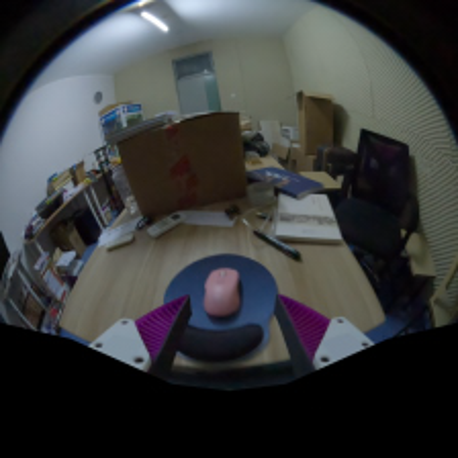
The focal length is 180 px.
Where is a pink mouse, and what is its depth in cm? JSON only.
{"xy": [221, 297], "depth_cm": 28.7}
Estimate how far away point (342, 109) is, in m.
1.405
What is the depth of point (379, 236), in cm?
71.0
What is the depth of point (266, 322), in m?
0.271
